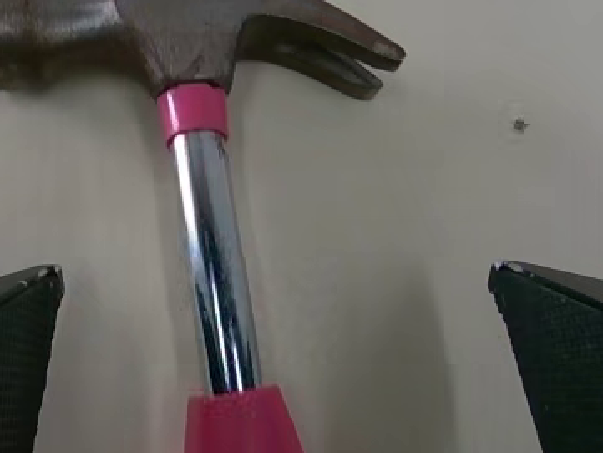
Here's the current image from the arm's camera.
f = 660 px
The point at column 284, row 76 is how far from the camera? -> approx. 13.5 centimeters
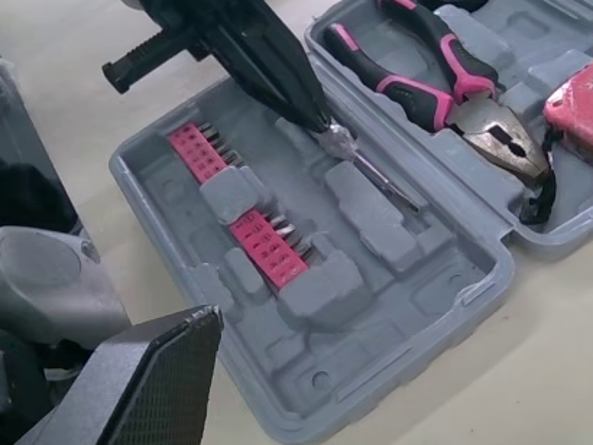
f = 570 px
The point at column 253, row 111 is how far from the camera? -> approx. 33.0 centimeters
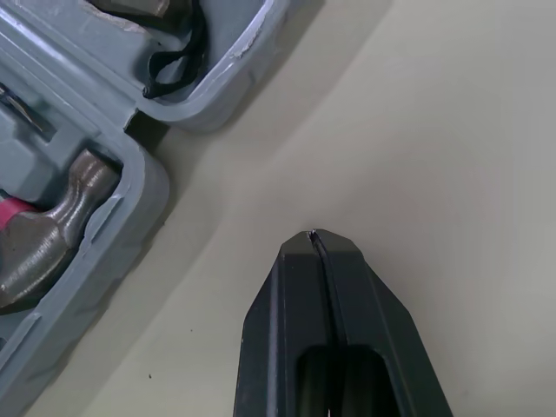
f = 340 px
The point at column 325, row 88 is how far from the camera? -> approx. 10.7 centimeters
